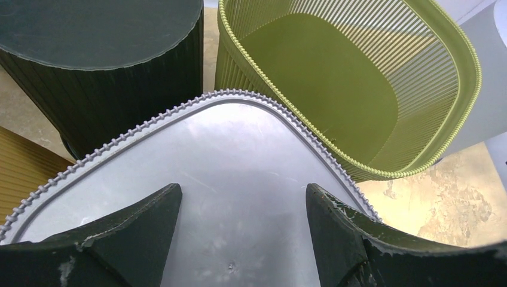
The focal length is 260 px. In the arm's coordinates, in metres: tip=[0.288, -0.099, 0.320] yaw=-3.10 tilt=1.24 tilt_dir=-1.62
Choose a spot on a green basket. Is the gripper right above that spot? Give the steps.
Green basket: at (366, 63)
Going straight down, the gripper lands at: (239, 193)
Gap right in the picture ≈ 0.211 m
Gap up in the picture ≈ 0.228 m
Picture right, in the arm's axes = (cos(yaw), sin(yaw)) = (cos(-3.10), sin(-3.10)) = (-0.999, -0.042)
Picture up, in the arm's axes = (-sin(yaw), cos(yaw)) = (0.042, -0.999)
Move = gap right · picture right + gap up · picture up = 0.211 · (-0.999, -0.042) + 0.228 · (0.042, -0.999) = (-0.201, -0.237) m
New position = tip + move = (0.288, -0.099) + (-0.201, -0.237) = (0.087, -0.336) m
Length of the move = √((-0.201)² + (-0.237)²) = 0.311 m
Lined up (within 0.02 m)? 0.311 ≥ 0.02, so no
